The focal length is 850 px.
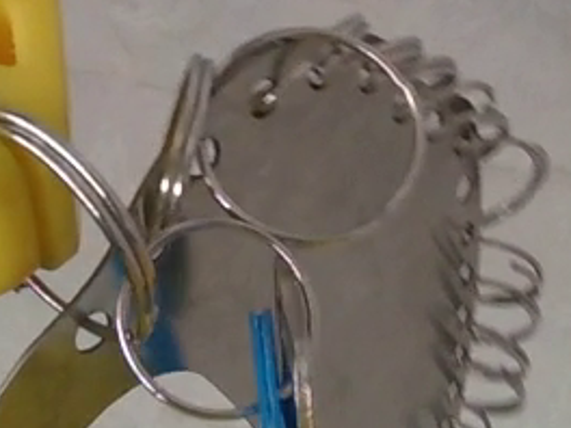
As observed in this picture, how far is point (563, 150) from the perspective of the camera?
1.517 feet

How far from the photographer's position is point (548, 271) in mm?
431

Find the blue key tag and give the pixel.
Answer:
(277,398)

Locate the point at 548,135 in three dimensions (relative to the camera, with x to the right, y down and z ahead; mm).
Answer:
(145, -44, 470)

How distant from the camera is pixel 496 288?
43.3 centimetres

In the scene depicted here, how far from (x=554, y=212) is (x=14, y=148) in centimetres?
41.1

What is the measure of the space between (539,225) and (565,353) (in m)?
0.07

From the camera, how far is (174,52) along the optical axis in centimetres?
58.1

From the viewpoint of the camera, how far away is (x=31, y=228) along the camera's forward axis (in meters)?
0.07

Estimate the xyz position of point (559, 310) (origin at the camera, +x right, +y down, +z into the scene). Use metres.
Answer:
(0.135, 0.047, 0.420)

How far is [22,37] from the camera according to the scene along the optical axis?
7.4 cm

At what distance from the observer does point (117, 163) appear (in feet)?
1.79

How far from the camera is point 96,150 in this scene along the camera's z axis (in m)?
0.56
